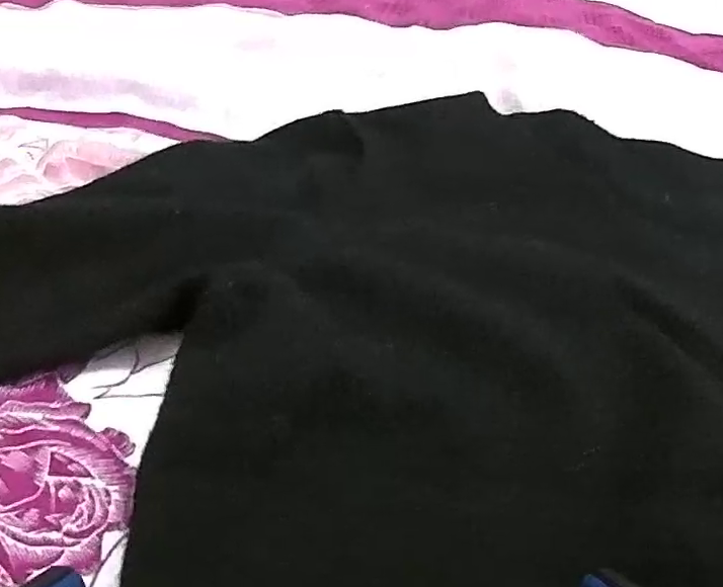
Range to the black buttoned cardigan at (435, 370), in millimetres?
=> ~209 mm
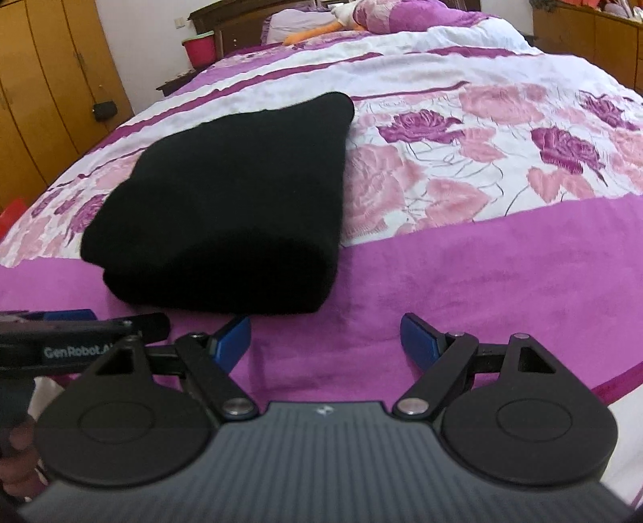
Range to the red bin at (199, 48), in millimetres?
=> ~1639 mm
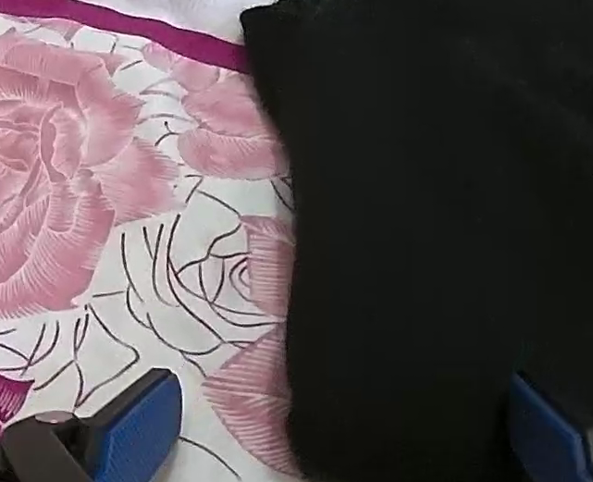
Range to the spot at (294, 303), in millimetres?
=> ~181 mm
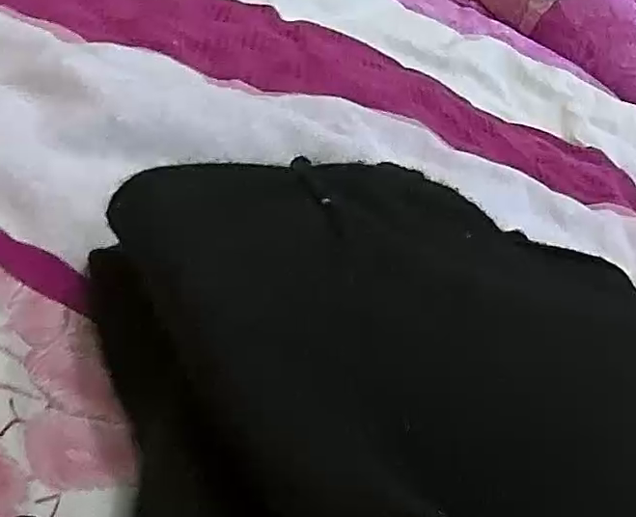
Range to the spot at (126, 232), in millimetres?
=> ~193 mm
